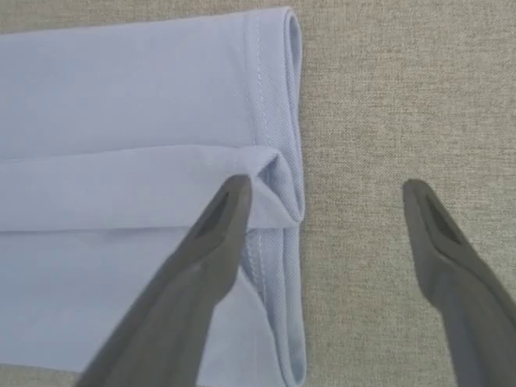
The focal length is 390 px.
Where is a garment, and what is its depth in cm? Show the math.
Location: (26, 154)
Edges: (57, 30), (59, 368)
Span in the image = √((59 - 57)² + (368 - 30)²) = 338 px
Real span ≈ 15.2 cm
Distance from the camera = focal length × real span / span in the image = 390 × 15.2 / 338 = 17.5 cm
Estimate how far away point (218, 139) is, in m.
0.155
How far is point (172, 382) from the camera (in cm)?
6.3
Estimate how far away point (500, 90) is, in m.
0.161
